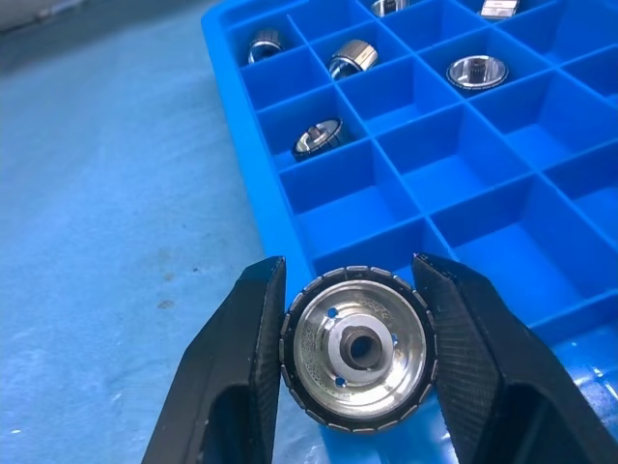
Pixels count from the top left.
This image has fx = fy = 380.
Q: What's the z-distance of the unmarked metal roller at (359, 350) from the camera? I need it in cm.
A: 8.0
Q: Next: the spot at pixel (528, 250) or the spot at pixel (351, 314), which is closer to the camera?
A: spot at pixel (351, 314)
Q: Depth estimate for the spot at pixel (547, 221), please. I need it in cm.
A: 16.0
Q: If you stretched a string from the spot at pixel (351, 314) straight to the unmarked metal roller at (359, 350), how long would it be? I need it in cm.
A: 0.8
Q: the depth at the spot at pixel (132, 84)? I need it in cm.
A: 38.4
